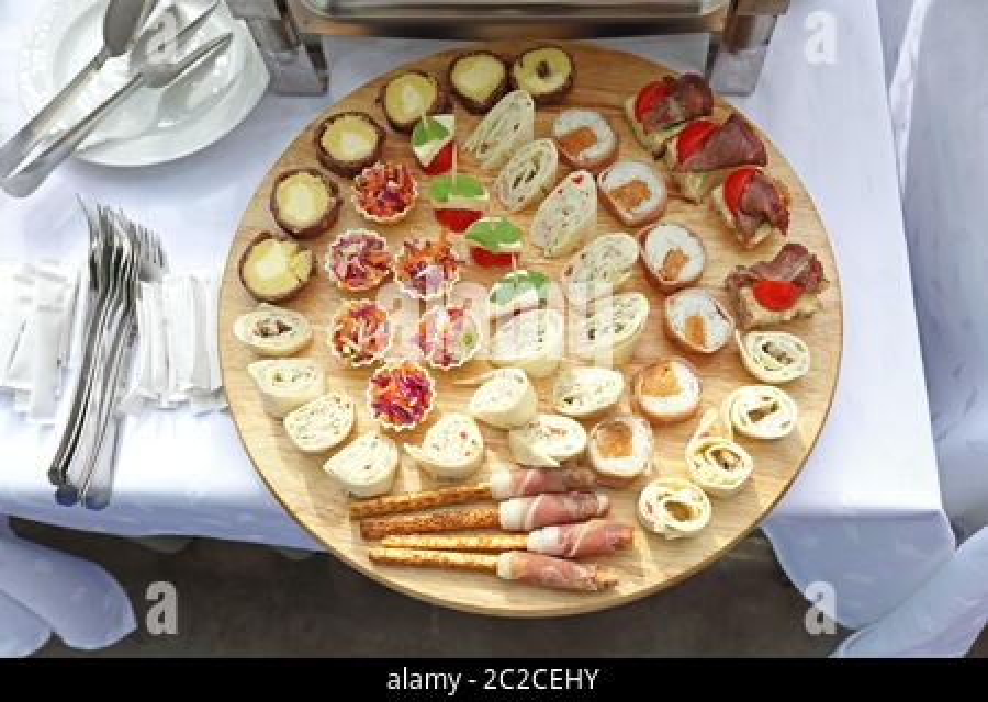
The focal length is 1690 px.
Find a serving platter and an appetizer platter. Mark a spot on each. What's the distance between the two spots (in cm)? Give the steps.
Serving platter: pixel (655, 345), depth ≈ 120.2 cm
Appetizer platter: pixel (532, 327), depth ≈ 119.2 cm
Gap across the image ≈ 8.9 cm
Depth gap = 120.2 − 119.2 = 1.0 cm
Distance = √(gap across the image² + depth gap²) = √(8.9² + 1.0²) = 9.0 cm
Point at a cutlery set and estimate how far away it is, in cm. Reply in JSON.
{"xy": [104, 354], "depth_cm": 121.1}
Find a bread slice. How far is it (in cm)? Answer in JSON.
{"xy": [767, 314], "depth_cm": 117.7}
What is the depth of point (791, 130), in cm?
130.1
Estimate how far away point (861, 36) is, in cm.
133.4
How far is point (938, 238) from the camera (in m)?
1.29
